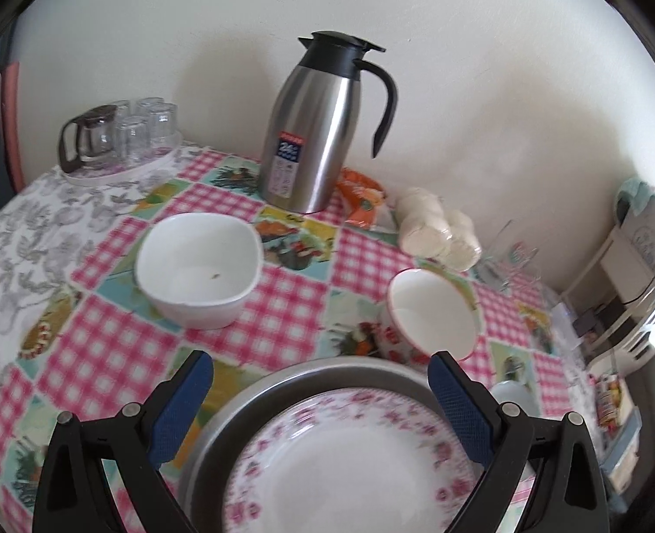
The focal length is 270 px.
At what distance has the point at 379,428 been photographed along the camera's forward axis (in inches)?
7.02

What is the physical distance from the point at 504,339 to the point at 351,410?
31.0 centimetres

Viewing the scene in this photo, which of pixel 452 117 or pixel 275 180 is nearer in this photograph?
pixel 275 180

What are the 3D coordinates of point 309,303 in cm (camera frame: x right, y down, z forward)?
(-1.9, 4.0, 28.8)

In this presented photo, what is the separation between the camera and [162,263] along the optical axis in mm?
226

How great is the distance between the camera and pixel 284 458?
0.471 feet

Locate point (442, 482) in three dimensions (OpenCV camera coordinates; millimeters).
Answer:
(95, 171, 147)

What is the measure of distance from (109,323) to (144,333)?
4.2 centimetres

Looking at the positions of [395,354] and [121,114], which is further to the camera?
[121,114]

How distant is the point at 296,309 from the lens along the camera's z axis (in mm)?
278

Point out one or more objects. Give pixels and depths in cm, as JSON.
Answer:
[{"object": "flowered plate", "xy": [346, 471], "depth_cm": 15.2}]

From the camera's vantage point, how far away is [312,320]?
27.4 centimetres

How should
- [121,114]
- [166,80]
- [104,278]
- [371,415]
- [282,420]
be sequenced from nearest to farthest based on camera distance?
1. [282,420]
2. [371,415]
3. [104,278]
4. [121,114]
5. [166,80]

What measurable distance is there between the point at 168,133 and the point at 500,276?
69.5cm

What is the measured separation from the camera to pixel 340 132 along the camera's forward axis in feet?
1.103

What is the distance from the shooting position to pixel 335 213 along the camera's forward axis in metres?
0.434

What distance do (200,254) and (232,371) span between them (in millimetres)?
130

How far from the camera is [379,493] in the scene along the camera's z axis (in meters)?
0.143
